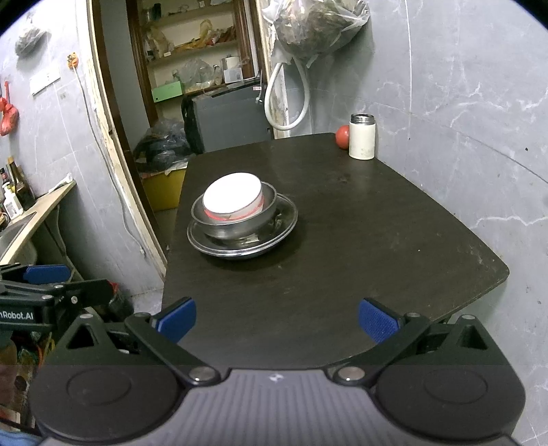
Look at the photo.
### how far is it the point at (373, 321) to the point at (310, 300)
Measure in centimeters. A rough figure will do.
18

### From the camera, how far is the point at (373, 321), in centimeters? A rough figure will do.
11

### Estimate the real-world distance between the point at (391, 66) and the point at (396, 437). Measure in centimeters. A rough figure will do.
60

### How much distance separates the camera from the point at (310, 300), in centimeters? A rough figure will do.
29

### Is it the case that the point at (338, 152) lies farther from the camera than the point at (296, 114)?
No

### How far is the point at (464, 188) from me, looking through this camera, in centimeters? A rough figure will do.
34

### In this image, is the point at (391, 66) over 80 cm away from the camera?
No

